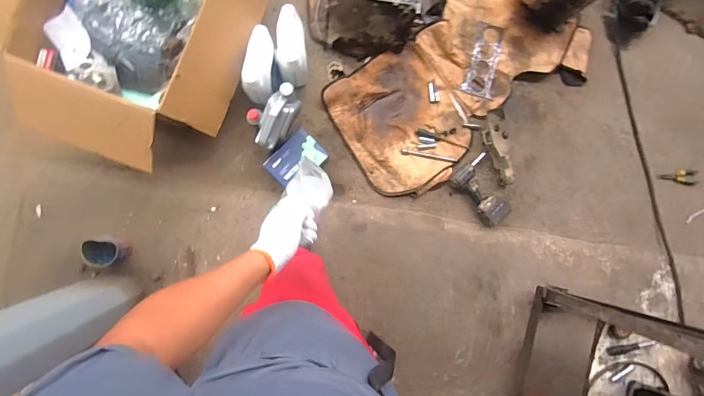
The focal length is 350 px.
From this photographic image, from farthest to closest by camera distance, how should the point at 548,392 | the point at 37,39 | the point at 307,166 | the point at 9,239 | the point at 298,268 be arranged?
the point at 548,392 > the point at 9,239 > the point at 37,39 > the point at 307,166 > the point at 298,268

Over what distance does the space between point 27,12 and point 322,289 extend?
50.27 inches

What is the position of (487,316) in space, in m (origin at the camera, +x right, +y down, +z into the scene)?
(0.566, 0.494, 1.486)

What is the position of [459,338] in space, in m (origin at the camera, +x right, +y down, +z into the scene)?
(0.442, 0.580, 1.469)

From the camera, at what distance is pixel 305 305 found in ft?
1.955

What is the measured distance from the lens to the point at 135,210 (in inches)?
53.20

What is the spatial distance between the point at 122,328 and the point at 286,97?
0.950m

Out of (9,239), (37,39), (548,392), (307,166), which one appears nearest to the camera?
(307,166)

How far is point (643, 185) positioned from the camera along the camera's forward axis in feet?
5.163

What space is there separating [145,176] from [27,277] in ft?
1.977

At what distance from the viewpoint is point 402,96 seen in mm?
1511

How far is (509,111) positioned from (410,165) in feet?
1.629

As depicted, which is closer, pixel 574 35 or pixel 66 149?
pixel 66 149

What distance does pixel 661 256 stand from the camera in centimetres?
158.8

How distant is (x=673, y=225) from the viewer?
1.626 m

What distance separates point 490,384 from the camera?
1.480 metres

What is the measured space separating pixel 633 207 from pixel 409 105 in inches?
43.38

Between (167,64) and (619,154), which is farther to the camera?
(619,154)

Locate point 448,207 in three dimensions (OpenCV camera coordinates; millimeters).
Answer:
(415, 40, 1520)

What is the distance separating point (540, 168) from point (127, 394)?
1.677 meters

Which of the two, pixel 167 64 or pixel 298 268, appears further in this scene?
pixel 167 64

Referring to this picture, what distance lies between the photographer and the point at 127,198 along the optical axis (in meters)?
1.352

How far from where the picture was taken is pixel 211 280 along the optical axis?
0.461 m
